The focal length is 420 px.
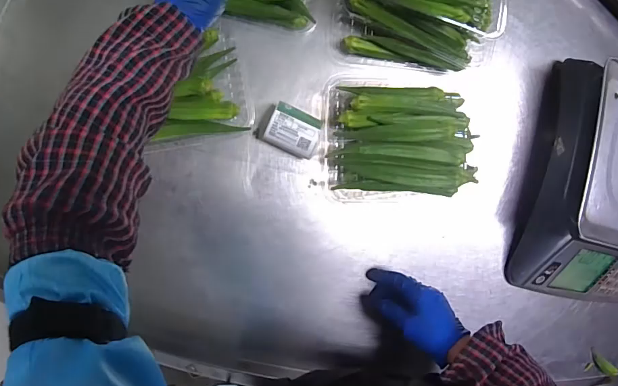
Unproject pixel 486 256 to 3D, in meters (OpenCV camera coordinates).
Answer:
(0.247, 0.094, 0.543)

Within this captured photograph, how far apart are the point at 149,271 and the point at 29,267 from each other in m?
0.311

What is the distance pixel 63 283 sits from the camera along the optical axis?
0.211m

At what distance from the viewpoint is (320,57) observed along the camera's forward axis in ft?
1.644

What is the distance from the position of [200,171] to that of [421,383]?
0.362m

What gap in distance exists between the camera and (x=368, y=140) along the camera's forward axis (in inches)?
17.84

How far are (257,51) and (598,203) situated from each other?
476 millimetres

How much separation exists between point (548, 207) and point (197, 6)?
19.28 inches

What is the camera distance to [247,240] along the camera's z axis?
0.515 meters

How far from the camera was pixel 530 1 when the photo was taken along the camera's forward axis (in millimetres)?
506

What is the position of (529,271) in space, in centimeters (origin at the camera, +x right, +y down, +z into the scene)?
(30.4, 11.7, 51.5)

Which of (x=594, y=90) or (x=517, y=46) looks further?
(x=517, y=46)

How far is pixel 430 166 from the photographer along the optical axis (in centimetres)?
45.0

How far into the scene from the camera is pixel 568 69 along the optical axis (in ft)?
1.592

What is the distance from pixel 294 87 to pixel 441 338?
0.341 metres

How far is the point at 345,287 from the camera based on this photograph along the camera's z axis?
53.3 centimetres

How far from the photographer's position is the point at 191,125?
1.512ft

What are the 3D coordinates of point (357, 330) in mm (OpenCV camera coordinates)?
(65, 188, 544)

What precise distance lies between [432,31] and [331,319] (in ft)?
1.259

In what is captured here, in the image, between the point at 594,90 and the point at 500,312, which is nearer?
the point at 594,90
